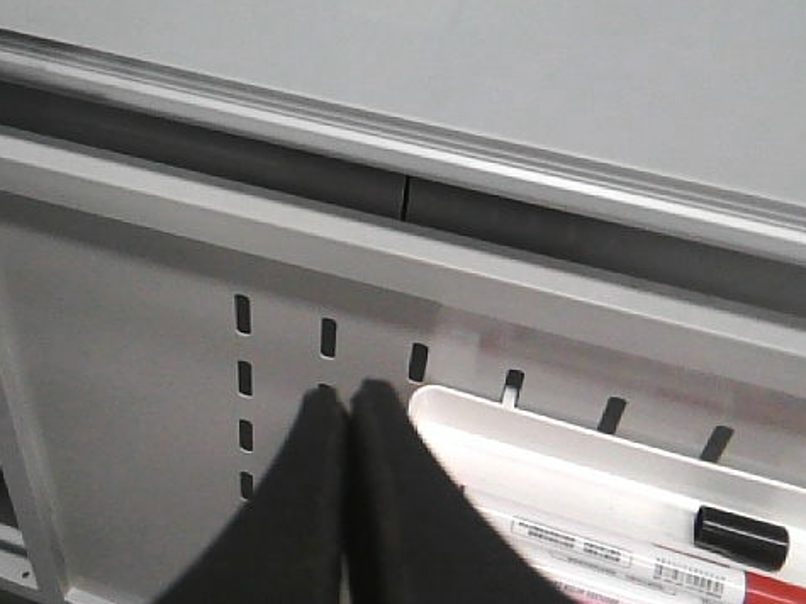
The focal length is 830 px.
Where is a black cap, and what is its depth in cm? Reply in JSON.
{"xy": [740, 531], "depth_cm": 32.0}
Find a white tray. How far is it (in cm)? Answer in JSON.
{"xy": [604, 484], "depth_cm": 34.0}
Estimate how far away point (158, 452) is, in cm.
44.9
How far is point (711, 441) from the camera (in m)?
0.33
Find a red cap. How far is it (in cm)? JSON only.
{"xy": [783, 601], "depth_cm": 30.1}
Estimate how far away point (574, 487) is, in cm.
33.8
